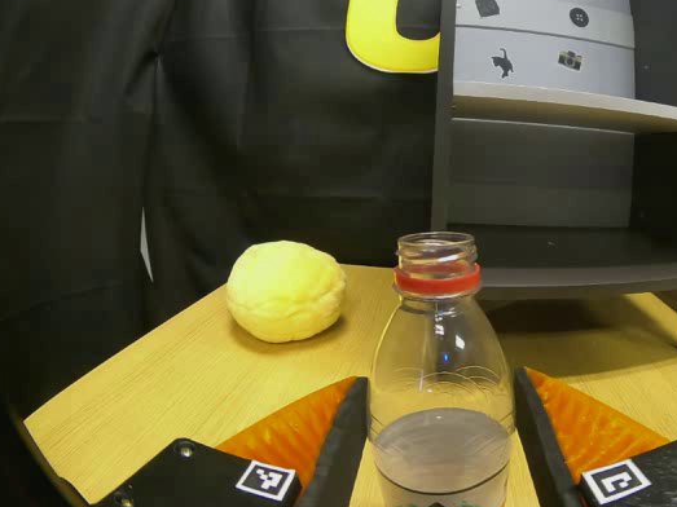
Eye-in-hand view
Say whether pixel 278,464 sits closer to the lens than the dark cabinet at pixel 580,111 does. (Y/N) Y
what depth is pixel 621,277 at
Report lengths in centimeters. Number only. 33.3
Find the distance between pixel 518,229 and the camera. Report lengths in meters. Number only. 0.563
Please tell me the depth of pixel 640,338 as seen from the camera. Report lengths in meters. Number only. 0.440
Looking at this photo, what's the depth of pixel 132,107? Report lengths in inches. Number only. 35.7
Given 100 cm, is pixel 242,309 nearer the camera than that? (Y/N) Y
